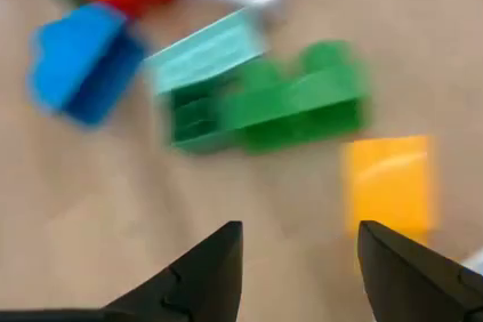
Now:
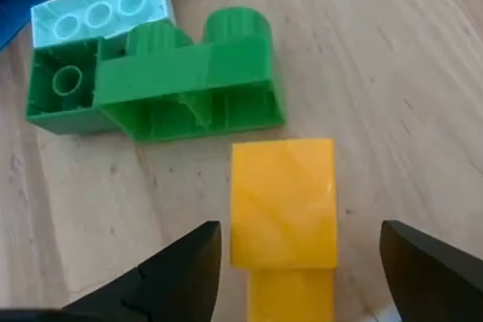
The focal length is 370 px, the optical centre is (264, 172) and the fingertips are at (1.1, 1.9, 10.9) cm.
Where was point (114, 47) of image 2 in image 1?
[221, 82]
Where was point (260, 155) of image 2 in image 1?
[365, 153]
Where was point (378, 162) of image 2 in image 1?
[451, 147]
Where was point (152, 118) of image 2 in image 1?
[259, 134]
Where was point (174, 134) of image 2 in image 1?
[276, 145]
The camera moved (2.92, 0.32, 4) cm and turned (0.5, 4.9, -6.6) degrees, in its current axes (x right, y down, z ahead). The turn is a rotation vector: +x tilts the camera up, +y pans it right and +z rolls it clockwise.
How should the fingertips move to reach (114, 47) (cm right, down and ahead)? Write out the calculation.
Same point in image 1: (221, 82)
Lens distortion: small
Without the rotation = (221, 82) rotated by (-0.5, -4.9, 6.6) degrees = (199, 78)
Parallax in x = 199 − 114 = 85 px
Pixels from centre = 199 − 264 = -65 px
Depth = (focal length × move right − pixels from centre × move ahead) ÷ parallax = (370 × 2.92 − (-65) × 4) ÷ 85 = (1080.4 − (-260)) ÷ 85 = 1340.4 ÷ 85 = 15.8 cm
Right of the camera = (x − centre x) × depth ÷ focal length = (114 − 264) × 15.8 ÷ 370 = -6.4 cm
Down from the camera = (y − centre y) × depth ÷ focal length = (47 − 172) × 15.8 ÷ 370 = -5.3 cm
Offset = (right, down, depth) − fingertips = (-6.4, -5.3, 15.8) − (1.1, 1.9, 10.9) = (-7.5, -7.2, 4.9) cm
Would closing now pinch that exact spot? no
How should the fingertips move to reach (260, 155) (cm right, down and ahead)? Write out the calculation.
Same point in image 1: (365, 153)
Lens distortion: small
Without the rotation = (365, 153) rotated by (-0.5, -4.9, 6.6) degrees = (333, 166)
Parallax in x = 333 − 260 = 73 px
Pixels from centre = 333 − 264 = 69 px
Depth = (focal length × move right − pixels from centre × move ahead) ÷ parallax = (370 × 2.92 − 69 × 4) ÷ 73 = (1080.4 − 276) ÷ 73 = 804.4 ÷ 73 = 11.0 cm
Right of the camera = (x − centre x) × depth ÷ focal length = (260 − 264) × 11.0 ÷ 370 = -0.1 cm
Down from the camera = (y − centre y) × depth ÷ focal length = (155 − 172) × 11.0 ÷ 370 = -0.5 cm
Offset = (right, down, depth) − fingertips = (-0.1, -0.5, 11.0) − (1.1, 1.9, 10.9) = (-1.2, -2.4, 0.1) cm
Would closing now pinch that exact spot? no
